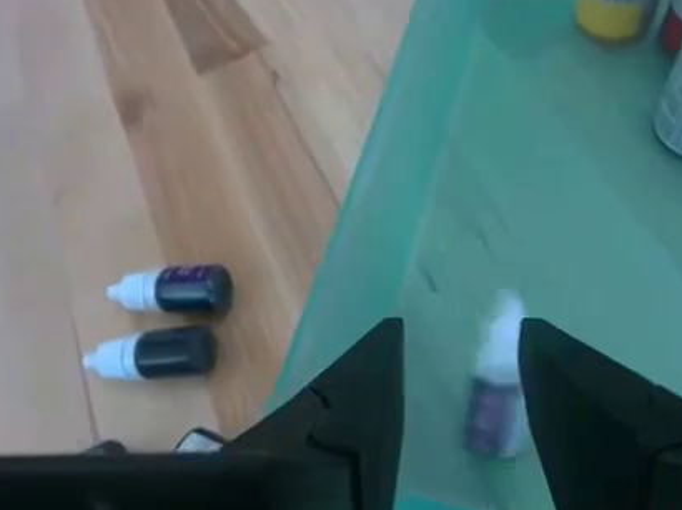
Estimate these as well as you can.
please estimate depth for the dark bottle near <182, 289> -> 8.0 inches
Judging by the image, how wide do you think the dark bottle near <182, 289> is? -> 0.7 inches
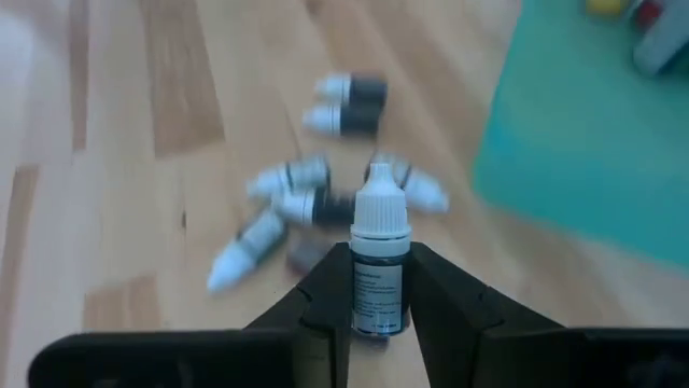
please estimate depth for the white cap near <381, 231> -> 3.7 inches
Judging by the image, how wide do you think the white cap near <381, 231> is? -> 0.6 inches
